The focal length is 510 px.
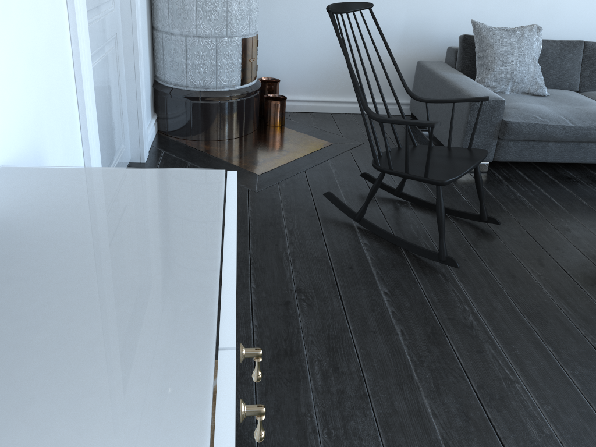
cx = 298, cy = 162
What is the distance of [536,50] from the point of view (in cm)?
358

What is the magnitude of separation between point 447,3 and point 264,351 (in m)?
3.14

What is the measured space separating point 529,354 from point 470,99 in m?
1.18

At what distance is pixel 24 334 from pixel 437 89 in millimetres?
8123

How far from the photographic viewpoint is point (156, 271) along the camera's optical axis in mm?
9567

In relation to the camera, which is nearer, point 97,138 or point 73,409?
point 97,138

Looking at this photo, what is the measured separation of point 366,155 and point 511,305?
1.53 m

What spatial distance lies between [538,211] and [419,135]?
1.18 metres

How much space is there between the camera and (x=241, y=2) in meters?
3.19

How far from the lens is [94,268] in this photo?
9334 mm

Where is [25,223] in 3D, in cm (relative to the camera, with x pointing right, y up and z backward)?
(-491, -111, -925)

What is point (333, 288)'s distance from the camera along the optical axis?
204 cm

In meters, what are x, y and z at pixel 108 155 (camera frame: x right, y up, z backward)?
(-0.92, 0.03, -2.48)

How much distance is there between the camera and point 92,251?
9451 mm

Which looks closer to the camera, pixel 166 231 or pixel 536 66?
pixel 536 66

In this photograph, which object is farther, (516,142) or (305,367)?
(516,142)

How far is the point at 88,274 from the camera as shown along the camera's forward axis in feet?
30.4

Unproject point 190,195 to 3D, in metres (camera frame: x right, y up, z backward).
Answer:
(-2.15, -0.66, -10.22)

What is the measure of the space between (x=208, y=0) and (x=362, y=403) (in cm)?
240

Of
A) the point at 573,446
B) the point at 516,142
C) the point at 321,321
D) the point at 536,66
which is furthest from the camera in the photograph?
the point at 536,66

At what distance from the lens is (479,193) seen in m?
2.52

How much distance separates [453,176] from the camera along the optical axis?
2.16 metres

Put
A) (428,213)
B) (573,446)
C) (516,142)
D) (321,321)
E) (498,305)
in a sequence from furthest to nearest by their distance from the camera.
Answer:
(516,142) → (428,213) → (498,305) → (321,321) → (573,446)
